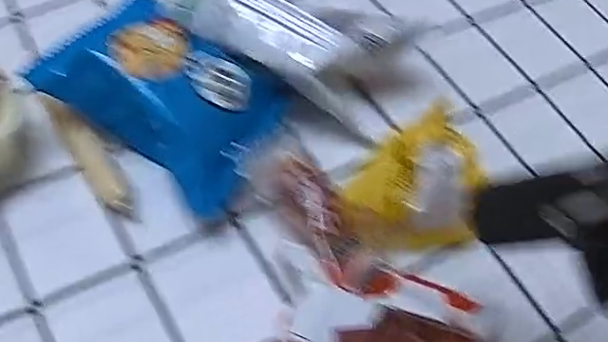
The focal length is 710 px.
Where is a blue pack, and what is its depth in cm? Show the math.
Pixel: (193, 106)
Edge pixels: (88, 30), (245, 154)
Span in the image = √((245 - 88)² + (154 - 30)²) = 200 px
Actual span ≈ 7.1 cm
Depth = focal length × actual span / span in the image = 710 × 7.1 / 200 = 25.2 cm
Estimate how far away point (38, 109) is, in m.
0.273
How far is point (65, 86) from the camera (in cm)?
23.7
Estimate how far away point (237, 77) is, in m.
0.247
